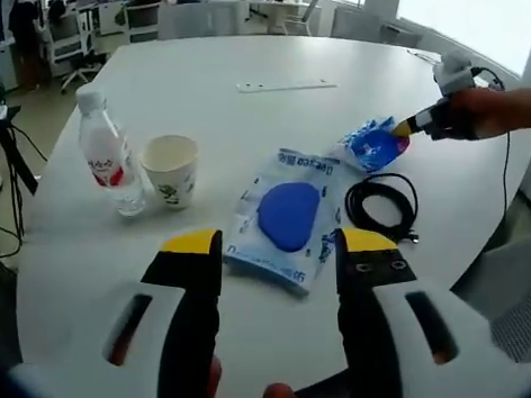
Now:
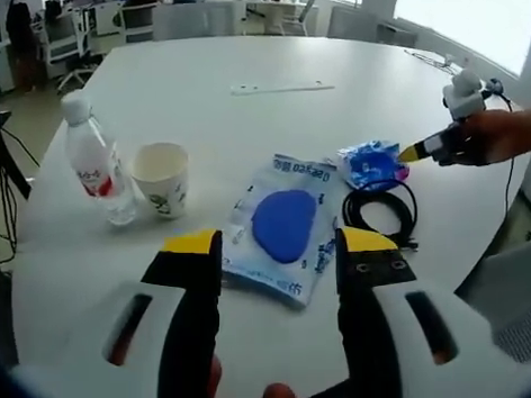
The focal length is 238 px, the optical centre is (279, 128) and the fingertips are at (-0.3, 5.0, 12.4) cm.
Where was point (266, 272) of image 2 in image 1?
[271, 260]
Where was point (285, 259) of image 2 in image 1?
[289, 248]
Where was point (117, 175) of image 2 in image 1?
[128, 166]
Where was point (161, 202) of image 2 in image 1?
[170, 193]
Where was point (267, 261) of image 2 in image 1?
[272, 249]
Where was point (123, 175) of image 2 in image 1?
[133, 166]
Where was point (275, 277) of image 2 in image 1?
[279, 264]
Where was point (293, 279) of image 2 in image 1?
[297, 267]
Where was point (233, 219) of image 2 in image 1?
[239, 210]
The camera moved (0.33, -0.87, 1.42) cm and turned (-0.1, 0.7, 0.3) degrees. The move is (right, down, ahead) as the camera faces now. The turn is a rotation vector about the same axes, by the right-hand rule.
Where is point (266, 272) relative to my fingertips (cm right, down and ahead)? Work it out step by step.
Same point in image 1: (271, 260)
Lens distortion: too large to triangulate
Depth by eye ≈ 21.6 cm
Right of the camera ≈ -1.4 cm
Down from the camera ≈ 15.1 cm
Offset = (right, down, depth) - fingertips = (-1.4, 15.1, 21.6) - (-0.3, 5.0, 12.4) = (-1.1, 10.1, 9.2) cm
Between the fingers? no
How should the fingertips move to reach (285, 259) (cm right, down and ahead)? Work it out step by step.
Same point in image 1: (289, 248)
Lens distortion: too large to triangulate
Depth by eye ≈ 23.7 cm
Right of the camera ≈ 0.6 cm
Down from the camera ≈ 14.6 cm
Offset = (right, down, depth) - fingertips = (0.6, 14.6, 23.7) - (-0.3, 5.0, 12.4) = (0.9, 9.6, 11.3) cm
Between the fingers? no
